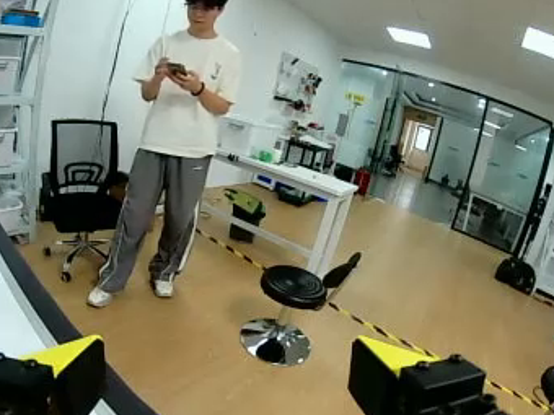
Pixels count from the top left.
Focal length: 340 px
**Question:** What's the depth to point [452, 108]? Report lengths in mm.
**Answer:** Somewhere near 5442 mm.

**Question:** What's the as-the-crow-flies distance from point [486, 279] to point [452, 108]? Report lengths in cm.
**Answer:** approx 330.2 cm

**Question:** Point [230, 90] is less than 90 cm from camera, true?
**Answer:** no

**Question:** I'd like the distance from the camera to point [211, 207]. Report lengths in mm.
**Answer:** 3112 mm, roughly.

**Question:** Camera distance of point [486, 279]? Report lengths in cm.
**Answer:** Looks like 348.4 cm.

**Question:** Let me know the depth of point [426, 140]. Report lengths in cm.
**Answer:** About 575.9 cm from the camera.

